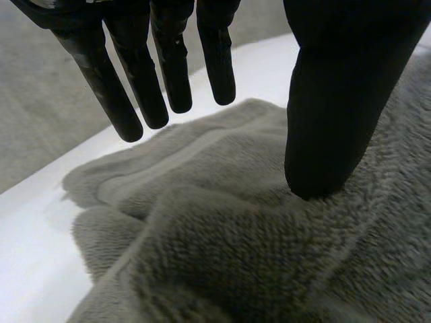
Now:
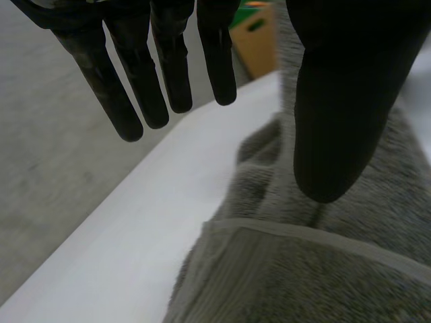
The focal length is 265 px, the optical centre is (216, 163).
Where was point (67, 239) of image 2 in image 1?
[86, 141]
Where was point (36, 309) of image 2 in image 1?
[45, 194]
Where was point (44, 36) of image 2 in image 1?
out of view
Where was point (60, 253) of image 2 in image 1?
[77, 152]
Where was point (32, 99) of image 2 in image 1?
out of view
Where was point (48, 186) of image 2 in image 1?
[77, 84]
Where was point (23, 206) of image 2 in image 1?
[51, 97]
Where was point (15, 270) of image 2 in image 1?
[35, 155]
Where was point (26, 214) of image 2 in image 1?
[52, 105]
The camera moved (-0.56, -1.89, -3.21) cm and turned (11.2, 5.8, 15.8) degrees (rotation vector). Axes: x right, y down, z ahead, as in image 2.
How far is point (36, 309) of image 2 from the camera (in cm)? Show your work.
Same point in image 1: (45, 194)
Lens distortion: small
Without the rotation = (45, 194) rotated by (-11.2, -5.8, -15.8) degrees = (17, 310)
Parallax in x = 17 - 36 = -19 px
Pixels from centre = 17 - 216 = -199 px
Depth = (focal length · move right - pixels from centre · move ahead) / parallax = (265 · (-0.56) - (-199) · (-3.21)) / (-19) = (-148.4 - 638.79) / (-19) = -787.19 / (-19) = 41.4 cm
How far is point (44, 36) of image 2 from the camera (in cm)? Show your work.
Same point in image 1: out of view, so can't triangulate
Depth by eye ≈ 66.0 cm
